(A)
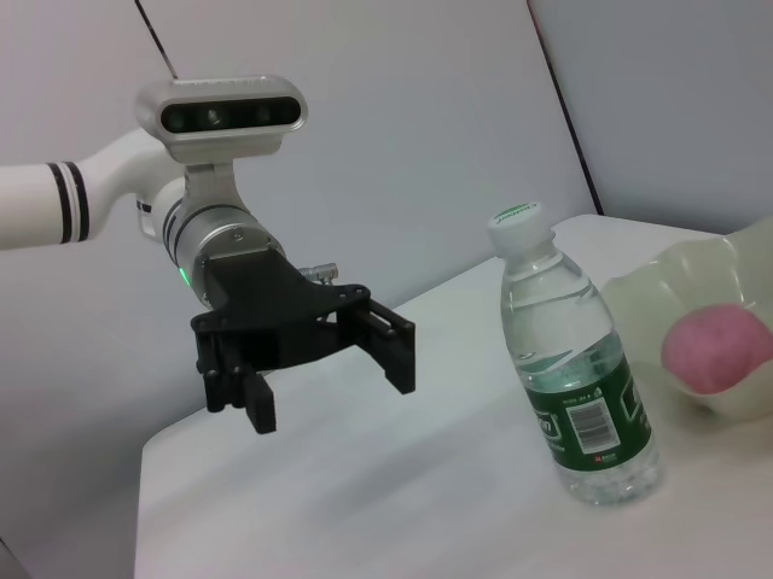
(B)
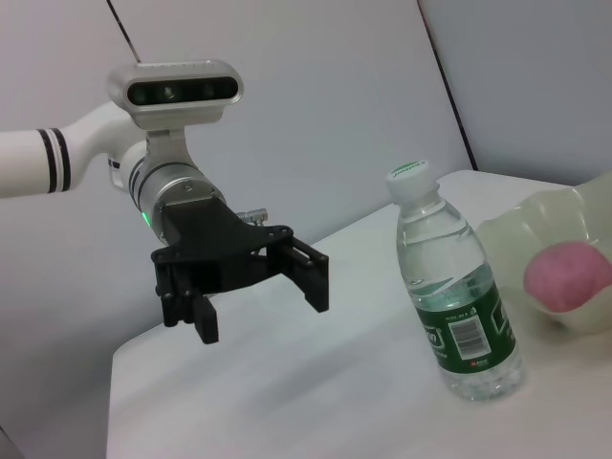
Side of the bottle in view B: right.
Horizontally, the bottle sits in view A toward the right.
